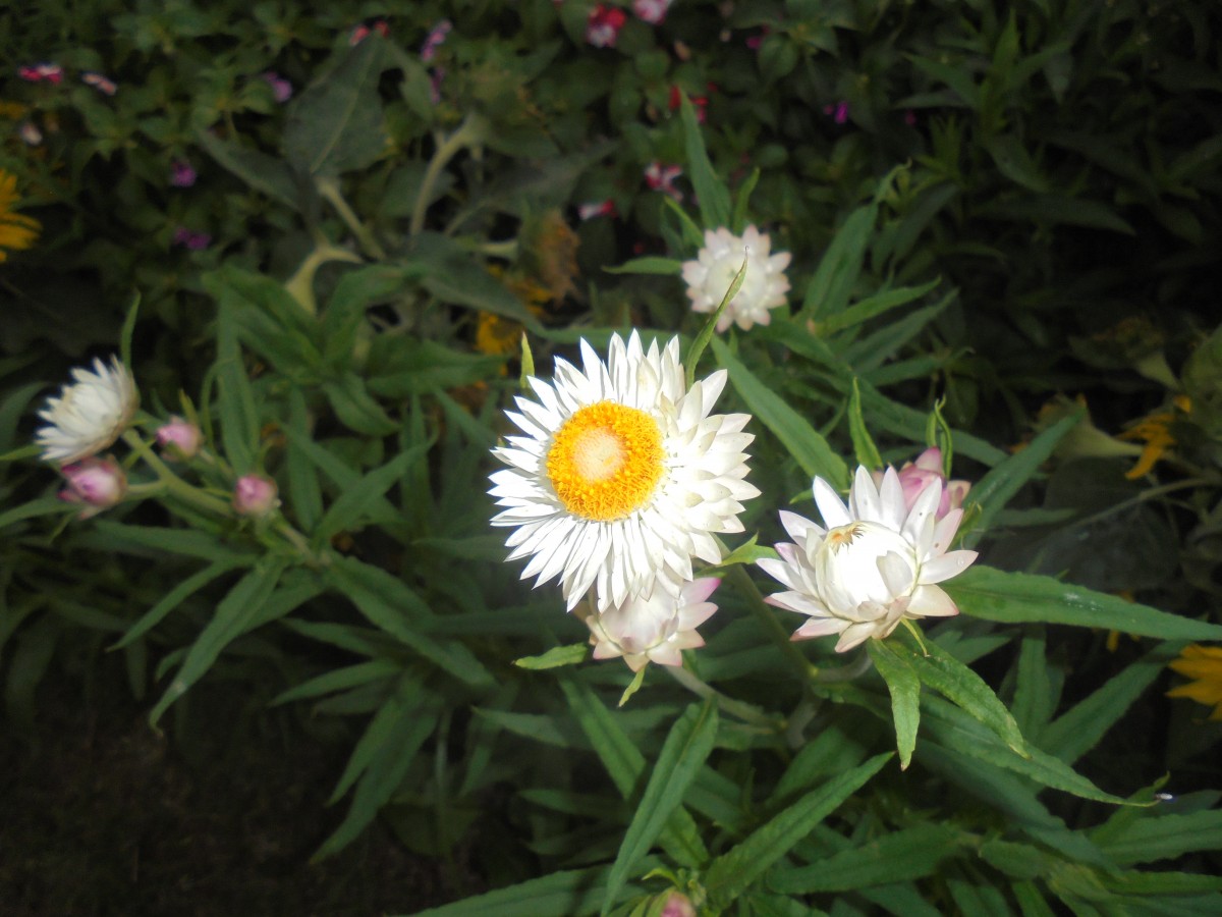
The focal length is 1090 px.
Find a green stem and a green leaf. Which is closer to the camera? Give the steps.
Green stem: pixel (771, 624), depth ≈ 22.3 cm
Green leaf: pixel (628, 768), depth ≈ 26.0 cm
Comparison: 22.3 < 26.0
Answer: green stem
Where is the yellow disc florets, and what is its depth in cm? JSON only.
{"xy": [606, 461], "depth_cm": 19.6}
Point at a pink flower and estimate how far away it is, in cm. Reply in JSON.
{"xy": [927, 478], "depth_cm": 19.3}
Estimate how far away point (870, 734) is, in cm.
25.7
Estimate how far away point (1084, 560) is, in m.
0.33
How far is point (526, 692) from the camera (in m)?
0.34
